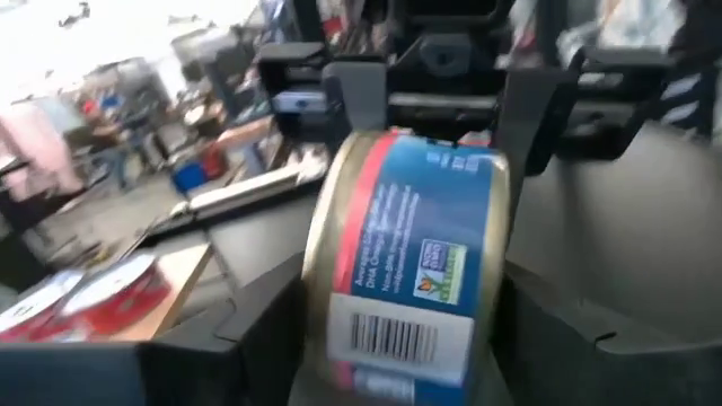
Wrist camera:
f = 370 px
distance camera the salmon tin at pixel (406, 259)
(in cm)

It's 8.3 centimetres away.

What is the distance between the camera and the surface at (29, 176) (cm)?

Depth: 346.3 centimetres.

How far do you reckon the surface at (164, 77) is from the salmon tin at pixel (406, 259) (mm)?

Straight line: 4875 millimetres.

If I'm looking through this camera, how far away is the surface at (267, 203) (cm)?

60.7 centimetres, roughly.

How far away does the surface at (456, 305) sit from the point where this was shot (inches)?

It's roughly 3.2 inches from the lens.

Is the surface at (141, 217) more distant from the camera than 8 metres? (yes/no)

No.

